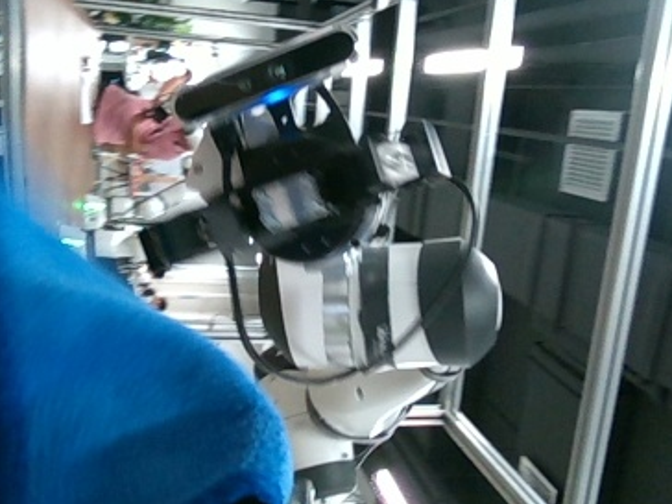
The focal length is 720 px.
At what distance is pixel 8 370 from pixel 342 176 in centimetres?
23.9

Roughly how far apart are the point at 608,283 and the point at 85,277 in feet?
3.452

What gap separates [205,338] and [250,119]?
20.7 centimetres

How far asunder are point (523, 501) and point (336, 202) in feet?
4.172

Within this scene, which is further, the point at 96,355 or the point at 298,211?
the point at 298,211

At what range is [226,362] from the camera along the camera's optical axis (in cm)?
17.1

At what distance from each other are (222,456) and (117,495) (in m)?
0.022

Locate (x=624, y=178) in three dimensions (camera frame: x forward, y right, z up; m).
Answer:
(1.096, 0.436, 0.111)

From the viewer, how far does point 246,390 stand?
16.3cm

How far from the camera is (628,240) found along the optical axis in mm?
1088

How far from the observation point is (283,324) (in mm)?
435

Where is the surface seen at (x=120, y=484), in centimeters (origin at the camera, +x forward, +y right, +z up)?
(14.3, -4.4, -4.8)

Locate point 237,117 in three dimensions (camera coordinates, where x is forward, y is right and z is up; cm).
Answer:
(36.5, -5.0, 6.8)

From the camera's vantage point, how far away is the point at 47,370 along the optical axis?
0.526 feet

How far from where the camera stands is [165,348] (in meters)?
0.173

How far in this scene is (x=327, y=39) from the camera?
353 mm

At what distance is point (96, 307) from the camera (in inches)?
7.04

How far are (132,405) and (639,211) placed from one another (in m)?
1.055

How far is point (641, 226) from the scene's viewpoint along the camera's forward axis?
1.088 m
